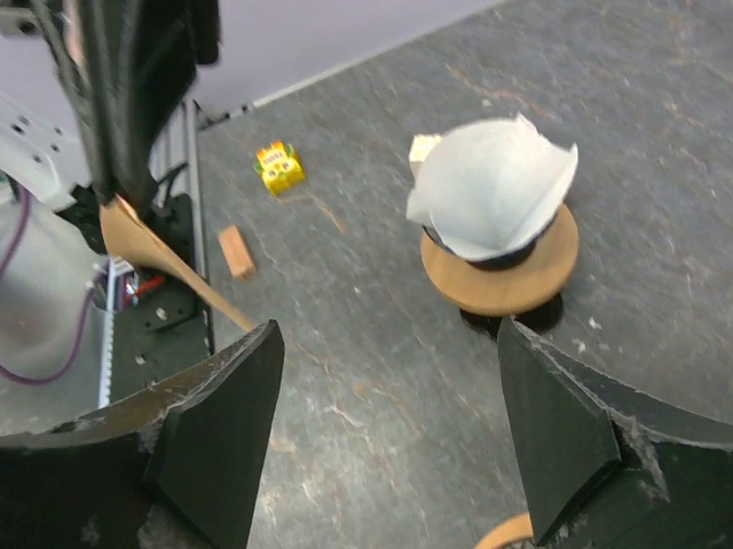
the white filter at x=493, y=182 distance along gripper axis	195 mm
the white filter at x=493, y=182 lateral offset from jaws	right 72 mm
